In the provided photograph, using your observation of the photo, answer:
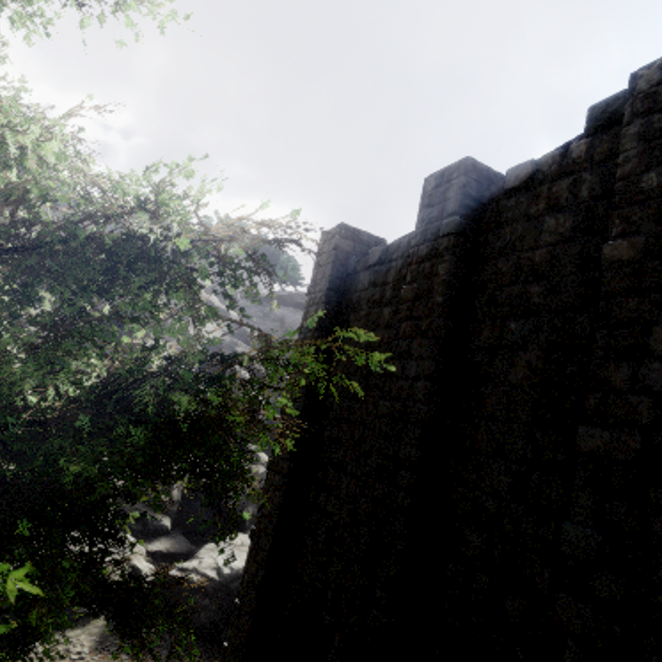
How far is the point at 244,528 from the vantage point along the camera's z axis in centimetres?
2483

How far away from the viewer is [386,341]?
1069cm

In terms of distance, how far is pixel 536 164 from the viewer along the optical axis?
7947mm

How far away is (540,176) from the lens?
7800mm

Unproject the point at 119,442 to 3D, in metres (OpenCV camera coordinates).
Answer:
(-1.29, 0.71, 3.69)

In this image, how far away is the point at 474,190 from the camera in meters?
8.97

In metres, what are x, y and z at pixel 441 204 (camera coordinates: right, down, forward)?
(1.86, -2.06, 9.33)

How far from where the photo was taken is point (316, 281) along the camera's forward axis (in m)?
14.1

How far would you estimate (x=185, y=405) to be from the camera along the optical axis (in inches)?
149

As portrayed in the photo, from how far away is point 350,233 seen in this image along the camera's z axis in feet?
44.8

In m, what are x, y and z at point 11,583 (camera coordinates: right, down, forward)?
(-0.67, 0.54, 1.26)

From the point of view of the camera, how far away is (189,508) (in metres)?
24.9
